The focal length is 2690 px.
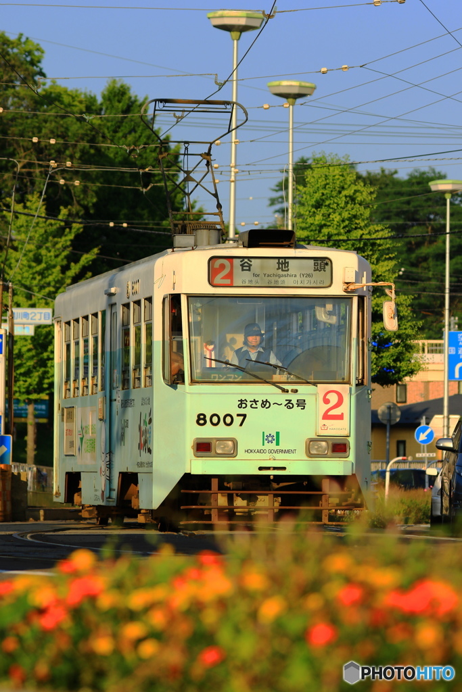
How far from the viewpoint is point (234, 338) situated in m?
30.1

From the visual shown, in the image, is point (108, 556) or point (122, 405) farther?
point (122, 405)

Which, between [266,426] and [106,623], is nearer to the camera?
[106,623]

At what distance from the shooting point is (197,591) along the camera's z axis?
10.8m

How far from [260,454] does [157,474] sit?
1.20 metres

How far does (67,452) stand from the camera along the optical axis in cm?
3981

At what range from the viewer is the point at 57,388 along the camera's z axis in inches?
1667

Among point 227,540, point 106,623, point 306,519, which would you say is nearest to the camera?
point 106,623

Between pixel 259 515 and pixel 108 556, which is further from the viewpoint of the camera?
pixel 259 515

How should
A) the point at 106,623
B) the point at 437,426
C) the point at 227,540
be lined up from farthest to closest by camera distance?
the point at 437,426 → the point at 227,540 → the point at 106,623

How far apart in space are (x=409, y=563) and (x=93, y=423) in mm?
24774

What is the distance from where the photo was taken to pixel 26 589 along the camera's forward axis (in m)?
11.9

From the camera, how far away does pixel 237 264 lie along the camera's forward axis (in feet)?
100

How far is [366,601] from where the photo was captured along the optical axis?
10227mm

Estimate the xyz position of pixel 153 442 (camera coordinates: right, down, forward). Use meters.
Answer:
(-0.88, 1.09, 30.30)

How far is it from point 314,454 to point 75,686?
19476mm

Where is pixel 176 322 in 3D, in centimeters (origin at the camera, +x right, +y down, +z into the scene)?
(-62, -27, 3031)

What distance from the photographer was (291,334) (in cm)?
3027

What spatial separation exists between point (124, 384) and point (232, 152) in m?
46.2

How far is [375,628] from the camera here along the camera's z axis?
962 cm

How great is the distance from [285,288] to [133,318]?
3.01m

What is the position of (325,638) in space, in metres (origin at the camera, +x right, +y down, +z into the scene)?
(0.33, 1.01, 9.24)

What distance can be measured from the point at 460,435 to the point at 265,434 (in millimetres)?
8041
